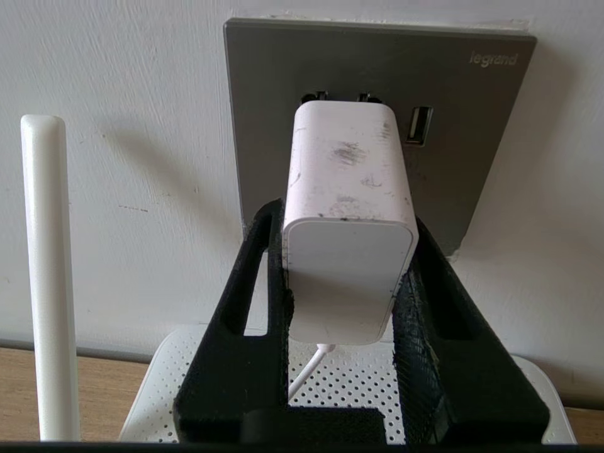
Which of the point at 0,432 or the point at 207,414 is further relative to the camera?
the point at 0,432

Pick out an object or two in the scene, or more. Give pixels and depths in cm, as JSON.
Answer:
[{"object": "white adapter", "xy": [350, 189], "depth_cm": 9.2}, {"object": "dark grey wall socket", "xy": [463, 145], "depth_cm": 12.4}, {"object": "perforated white router", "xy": [337, 391], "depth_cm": 19.5}]

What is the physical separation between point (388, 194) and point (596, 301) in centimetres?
13.1

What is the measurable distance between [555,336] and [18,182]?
0.781ft

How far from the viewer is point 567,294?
16.4 centimetres

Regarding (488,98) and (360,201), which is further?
(488,98)

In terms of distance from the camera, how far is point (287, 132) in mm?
125

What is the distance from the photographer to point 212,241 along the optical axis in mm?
172

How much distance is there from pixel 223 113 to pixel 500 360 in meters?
0.107

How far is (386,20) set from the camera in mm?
108

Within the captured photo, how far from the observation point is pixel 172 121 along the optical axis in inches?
5.49

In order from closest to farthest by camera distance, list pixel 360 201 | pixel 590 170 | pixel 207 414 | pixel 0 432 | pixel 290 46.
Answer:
pixel 207 414 → pixel 360 201 → pixel 290 46 → pixel 590 170 → pixel 0 432

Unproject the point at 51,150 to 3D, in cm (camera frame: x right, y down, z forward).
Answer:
(-8.1, -2.5, 13.0)

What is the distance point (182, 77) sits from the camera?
129mm

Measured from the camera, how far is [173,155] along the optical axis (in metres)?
0.148

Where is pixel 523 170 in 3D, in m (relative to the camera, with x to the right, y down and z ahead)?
(0.072, -0.018, 0.132)

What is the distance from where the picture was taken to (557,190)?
0.446 feet

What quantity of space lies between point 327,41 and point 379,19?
0.015 m
